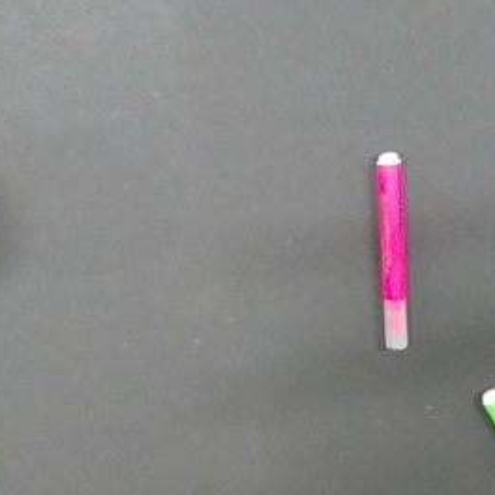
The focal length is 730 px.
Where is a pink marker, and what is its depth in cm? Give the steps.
Location: (392, 194)
Endpoints: (389, 152), (398, 349)
Apparent size = √((398 - 389)² + (349 - 152)²) = 197 px
Physical size ≈ 13.4 cm
Distance = focal length · physical size / apparent size = 730 · 13.4 / 197 = 49.7 cm
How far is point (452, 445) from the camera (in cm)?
55.0
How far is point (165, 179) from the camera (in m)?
0.467
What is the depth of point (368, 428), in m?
0.540
